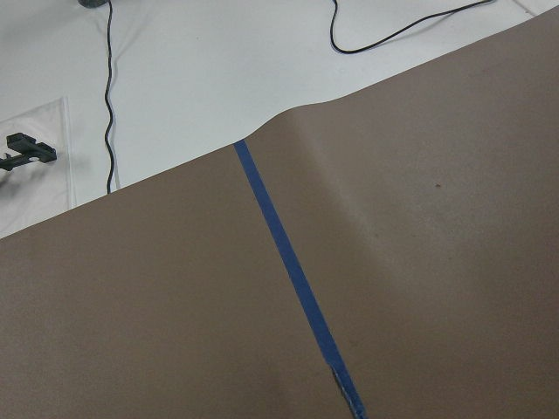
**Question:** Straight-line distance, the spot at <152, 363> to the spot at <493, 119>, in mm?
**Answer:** 312 mm.

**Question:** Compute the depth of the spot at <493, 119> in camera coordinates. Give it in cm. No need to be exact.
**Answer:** 32 cm.

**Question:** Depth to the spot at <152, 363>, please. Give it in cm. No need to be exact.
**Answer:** 27 cm.

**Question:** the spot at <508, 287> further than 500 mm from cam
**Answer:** No.

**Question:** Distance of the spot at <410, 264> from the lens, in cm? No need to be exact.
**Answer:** 27 cm.

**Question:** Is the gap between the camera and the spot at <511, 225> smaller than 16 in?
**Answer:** Yes.

